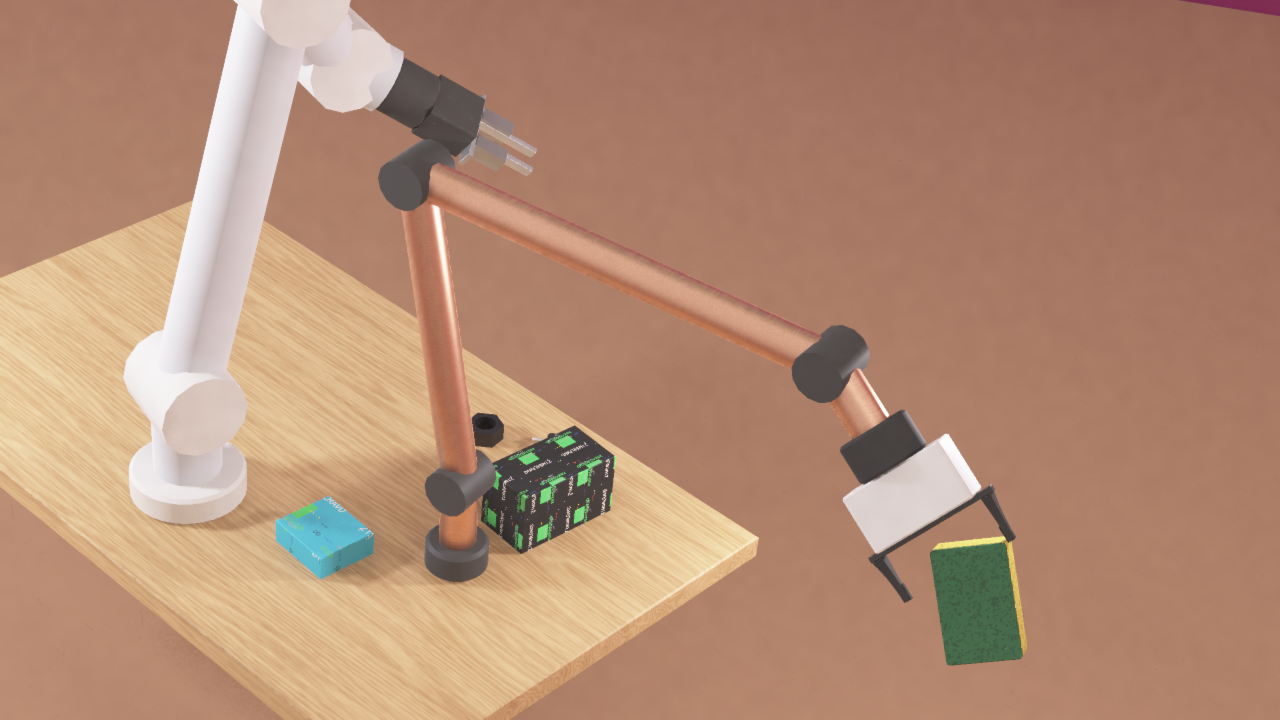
[request] What's the distance from my viewpoint to the sponge at <978, 601>? Give it in centimetres. Roughly is fine.
[reply] 199
[request] depth from camera for the box at <324, 537>
Give it in centimetres. Roughly is fine.
[reply] 235
[request] Find the distance between the nut at <487, 429> and the camera. Give it in centimetres. Roughly is fine.
[reply] 258
[request] Pick the farther one: the point at <239, 415> or the point at <578, 5>.
[reply] point at <578, 5>
[request] how far is it the sponge at <978, 601> to the nut at <487, 429>
Give it in centimetres. Roughly is fine.
[reply] 77
[request] Can you measure the point at <182, 10> to the box at <324, 537>? Give it in centimetres. Roughly is fine.
[reply] 267
[request] Which object lies further away from the lens, the point at <578, 190> or the point at <364, 23>?
[reply] point at <578, 190>
